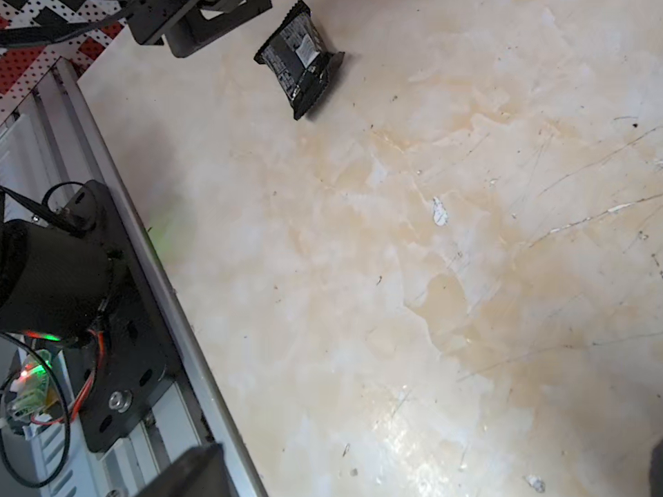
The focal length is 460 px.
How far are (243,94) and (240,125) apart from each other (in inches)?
1.09

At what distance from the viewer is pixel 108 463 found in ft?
1.056

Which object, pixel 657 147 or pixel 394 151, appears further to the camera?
pixel 394 151

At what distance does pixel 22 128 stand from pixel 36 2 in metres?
0.120

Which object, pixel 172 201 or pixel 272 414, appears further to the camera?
pixel 172 201

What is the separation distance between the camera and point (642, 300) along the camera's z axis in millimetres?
175

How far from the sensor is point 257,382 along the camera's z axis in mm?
280

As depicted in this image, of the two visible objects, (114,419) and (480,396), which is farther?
(114,419)

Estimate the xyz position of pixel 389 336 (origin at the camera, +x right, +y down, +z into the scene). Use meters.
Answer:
(0.032, 0.042, 0.240)

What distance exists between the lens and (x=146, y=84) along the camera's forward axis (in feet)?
1.493

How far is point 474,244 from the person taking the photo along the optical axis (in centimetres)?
22.6

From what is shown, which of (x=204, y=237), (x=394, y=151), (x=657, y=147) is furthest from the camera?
(x=204, y=237)

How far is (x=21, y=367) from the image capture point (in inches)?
15.73

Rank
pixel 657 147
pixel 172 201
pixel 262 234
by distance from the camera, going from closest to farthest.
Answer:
pixel 657 147
pixel 262 234
pixel 172 201

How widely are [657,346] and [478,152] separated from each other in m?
0.124

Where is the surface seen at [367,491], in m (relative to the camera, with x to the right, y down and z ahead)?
(0.019, 0.105, 0.224)

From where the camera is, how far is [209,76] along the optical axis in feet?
1.327

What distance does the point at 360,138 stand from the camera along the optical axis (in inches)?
11.46

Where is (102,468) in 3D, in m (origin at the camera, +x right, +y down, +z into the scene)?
(-0.130, 0.121, 0.323)

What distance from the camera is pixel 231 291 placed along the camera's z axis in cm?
31.4

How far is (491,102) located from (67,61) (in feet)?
1.638

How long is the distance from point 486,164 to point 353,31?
0.151 metres
